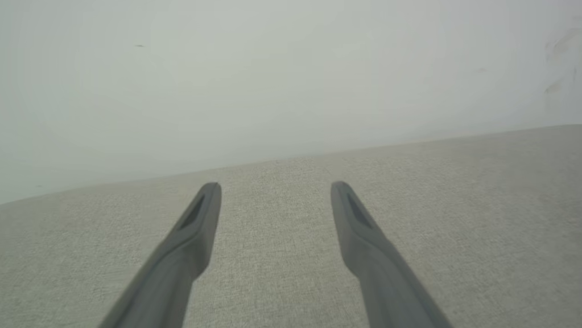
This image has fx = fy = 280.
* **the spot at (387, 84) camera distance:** 55.9 centimeters.
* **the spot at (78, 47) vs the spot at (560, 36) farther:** The spot at (560, 36).
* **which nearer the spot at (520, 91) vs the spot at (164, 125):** The spot at (164, 125).
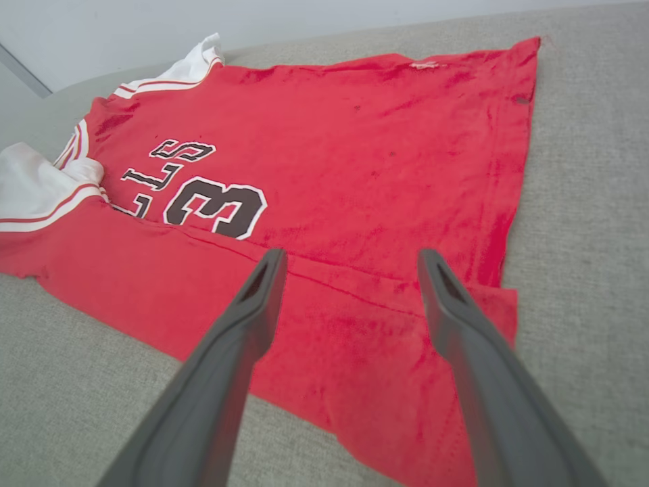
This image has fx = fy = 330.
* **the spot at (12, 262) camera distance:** 27.4 centimeters.
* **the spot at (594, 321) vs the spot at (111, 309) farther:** The spot at (111, 309).
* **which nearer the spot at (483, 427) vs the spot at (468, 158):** The spot at (483, 427).
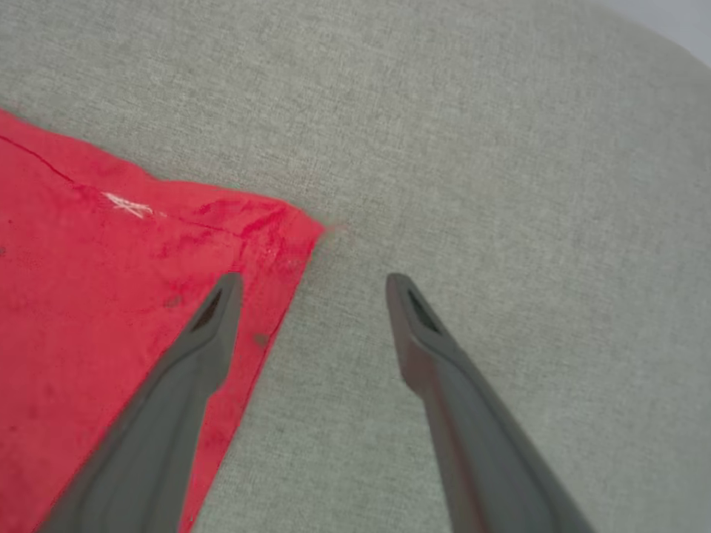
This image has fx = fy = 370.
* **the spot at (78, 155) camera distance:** 13.5 centimeters.
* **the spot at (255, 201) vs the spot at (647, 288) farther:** The spot at (647, 288).
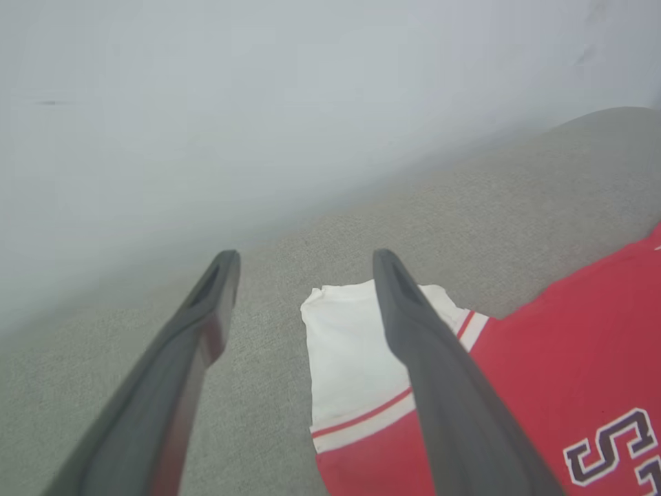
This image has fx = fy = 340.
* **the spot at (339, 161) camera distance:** 52.3 centimeters.
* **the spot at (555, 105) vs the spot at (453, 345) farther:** The spot at (555, 105).
